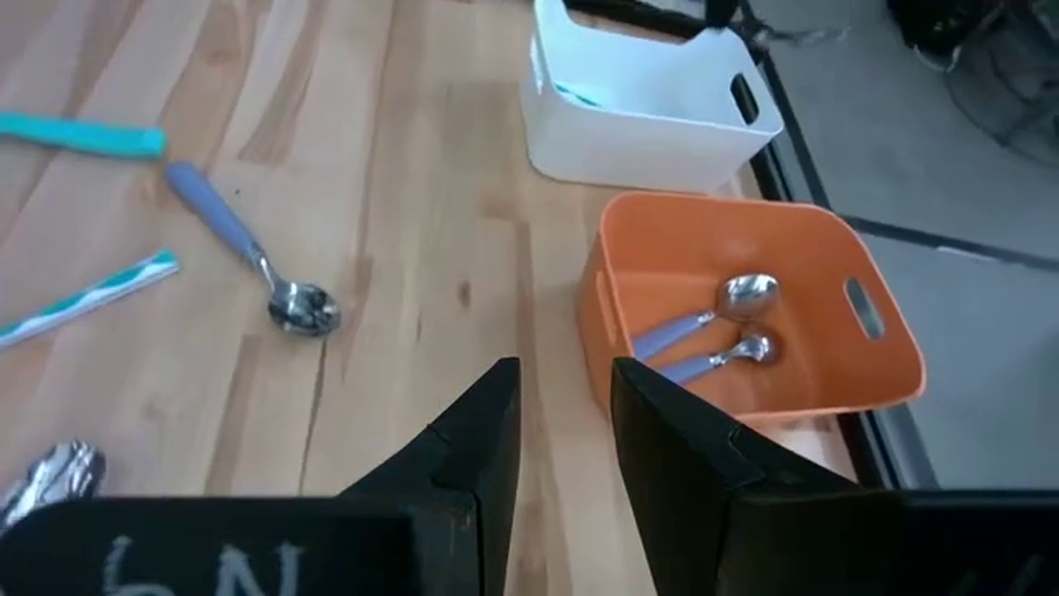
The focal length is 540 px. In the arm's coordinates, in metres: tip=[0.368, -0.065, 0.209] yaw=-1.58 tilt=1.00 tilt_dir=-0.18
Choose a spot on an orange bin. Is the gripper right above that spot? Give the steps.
Orange bin: pixel (753, 331)
Where the gripper would land: (447, 559)
Offset right in the picture ~ 0.210 m
Offset up in the picture ~ 0.159 m
Picture right, in the arm's axes = (cos(yaw), sin(yaw)) = (cos(-1.58), sin(-1.58)) = (-0.009, -1.000)
Picture up, in the arm's axes = (-sin(yaw), cos(yaw)) = (1.000, -0.009)
Move = offset right * picture right + offset up * picture up = 0.210 * (-0.009, -1.000) + 0.159 * (1.000, -0.009) = (0.157, -0.211) m
New position = tip + move = (0.368, -0.065) + (0.157, -0.211) = (0.525, -0.276) m
Length of the move = sqrt(0.157**2 + (-0.211)**2) = 0.263 m
Lined up (within 0.02 m)? 0.263 >= 0.02, so no
